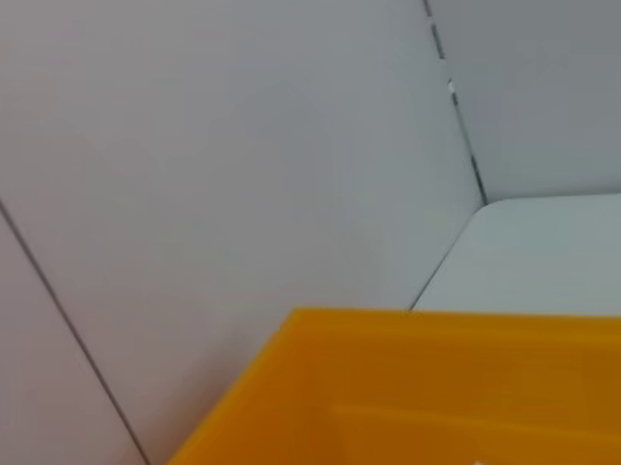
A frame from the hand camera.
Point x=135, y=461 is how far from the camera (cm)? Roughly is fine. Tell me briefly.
The camera sees point x=135, y=461 at a depth of 45 cm.

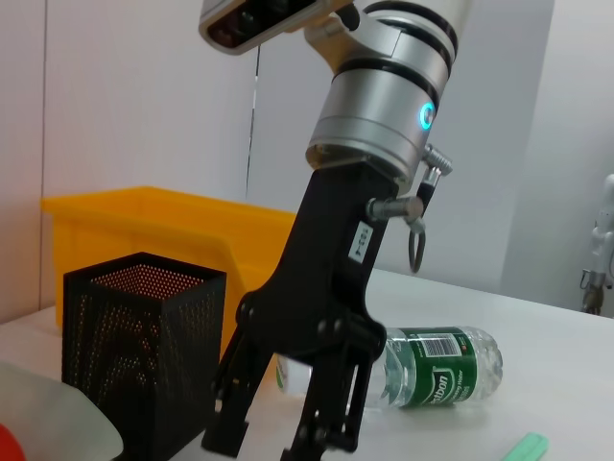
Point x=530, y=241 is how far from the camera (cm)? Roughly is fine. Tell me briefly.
The camera sees point x=530, y=241 at a depth of 246 cm.

